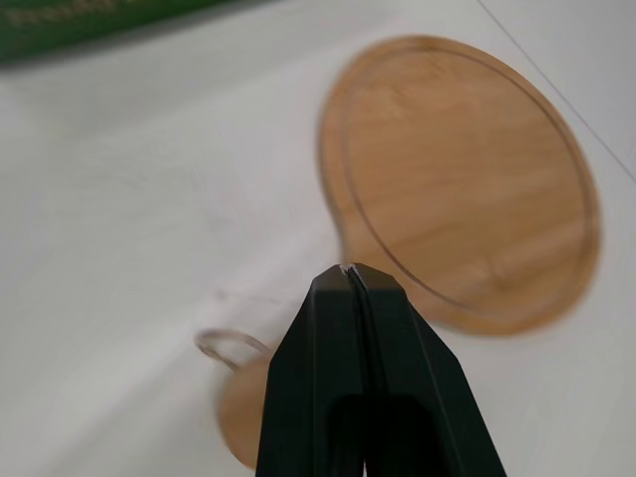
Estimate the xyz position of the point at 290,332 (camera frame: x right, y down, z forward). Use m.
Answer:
(-0.005, 0.017, 0.072)

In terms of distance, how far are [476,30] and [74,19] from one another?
0.23 m

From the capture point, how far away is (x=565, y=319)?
211 millimetres

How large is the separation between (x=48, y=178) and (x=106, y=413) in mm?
99

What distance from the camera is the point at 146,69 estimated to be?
0.619 feet

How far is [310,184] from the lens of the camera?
0.19 metres

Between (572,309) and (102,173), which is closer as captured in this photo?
(102,173)

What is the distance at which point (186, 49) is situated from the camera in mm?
200

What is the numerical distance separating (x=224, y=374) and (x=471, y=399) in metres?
0.12

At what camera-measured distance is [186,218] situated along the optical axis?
0.575 ft

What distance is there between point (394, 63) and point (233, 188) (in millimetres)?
126

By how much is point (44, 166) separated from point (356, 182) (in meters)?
0.14

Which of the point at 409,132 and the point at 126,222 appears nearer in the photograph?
the point at 126,222

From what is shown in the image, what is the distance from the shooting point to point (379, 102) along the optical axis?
22.1cm

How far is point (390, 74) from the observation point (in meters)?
0.23

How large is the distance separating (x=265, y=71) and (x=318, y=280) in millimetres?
161

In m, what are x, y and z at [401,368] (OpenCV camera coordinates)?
(0.013, 0.020, 0.061)

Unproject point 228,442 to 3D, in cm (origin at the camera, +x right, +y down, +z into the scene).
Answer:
(-3.5, 7.8, 15.0)

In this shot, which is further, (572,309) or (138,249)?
(572,309)

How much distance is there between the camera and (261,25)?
21.5 centimetres

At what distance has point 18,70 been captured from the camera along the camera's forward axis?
17.6cm
